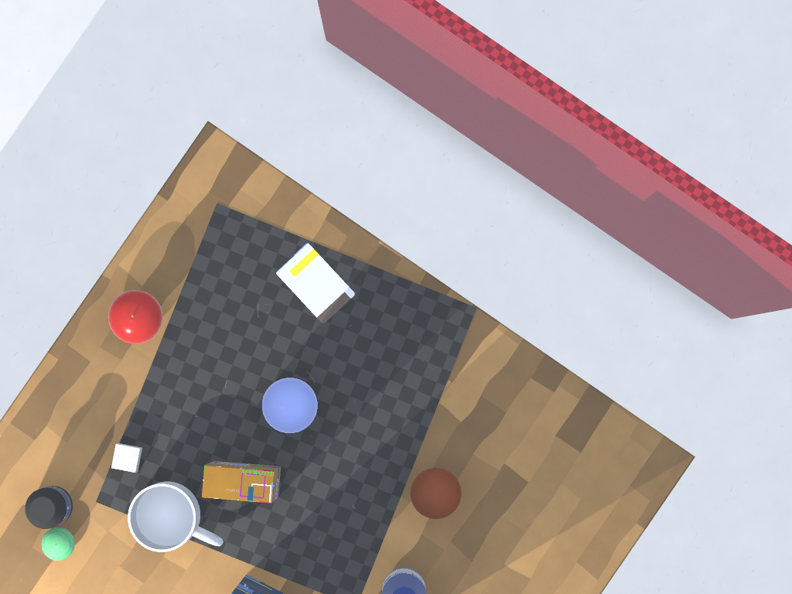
(1) How far is the point at (740, 438) from me, looking through this camera?
A. 2.02 m
B. 9.13 m
C. 0.95 m
D. 4.29 m
Solution: D
(2) How far is the bottle seen at (49, 506) from me, looking through this camera?
A. 3.37 m
B. 14.99 m
C. 7.10 m
Solution: A
(3) How far is the box seen at (241, 482) from me, looking through this camera?
A. 3.29 m
B. 9.70 m
C. 5.65 m
Solution: A
(4) How far is the mug seen at (167, 517) from me, looking through this camera?
A. 5.02 m
B. 3.46 m
C. 1.65 m
D. 2.39 m
Solution: B
(5) How far is the ball seen at (435, 493) from me, looking through this camera?
A. 19.90 m
B. 3.41 m
C. 6.14 m
D. 11.05 m
Solution: B
(6) How far is the point at (131, 462) from me, looking through this camera?
A. 2.22 m
B. 3.44 m
Solution: B
(7) how far the ball seen at (435, 493) from the box seen at (241, 482)
A. 0.25 m
B. 0.47 m
C. 0.86 m
Solution: A
